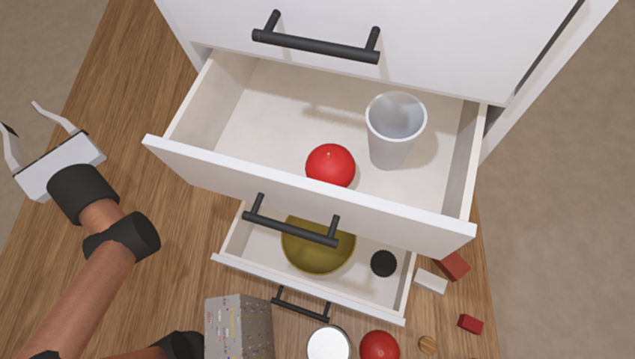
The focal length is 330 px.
Input: Let me know the depth of the cup seen at x=393, y=124.
Options: 1.214 metres | 0.422 metres | 0.716 metres
Output: 0.422 metres
Input: Need depth of point x=436, y=118 from the camera.
Options: 0.701 metres | 0.467 metres
Output: 0.467 metres
Input: So how far away from us is point x=295, y=97 in this picture?
Options: 0.503 metres | 0.768 metres
Output: 0.503 metres
Input: How far into the scene is the cylinder seen at x=427, y=345, counting from the camera?
Options: 0.348 metres | 0.117 metres | 0.600 metres | 0.202 metres
Output: 0.600 metres
Input: What's the camera's distance to the block seen at x=470, y=324?
Options: 0.597 metres | 0.124 metres | 0.272 metres
Output: 0.597 metres
Input: Please compute the straight-line distance between point x=70, y=181 and the block seen at x=470, y=324.
Options: 0.423 metres | 0.704 metres | 0.254 metres | 0.153 metres
Output: 0.704 metres
Input: Point x=209, y=127 closer than 0.72 metres to the lens?
Options: Yes | No
Output: Yes
